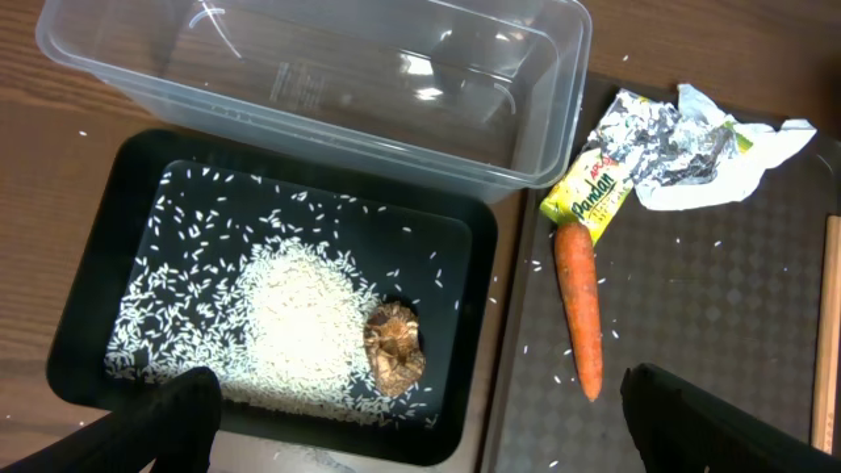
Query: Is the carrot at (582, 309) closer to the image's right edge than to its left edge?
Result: yes
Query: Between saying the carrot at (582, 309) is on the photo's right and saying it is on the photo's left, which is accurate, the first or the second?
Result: the first
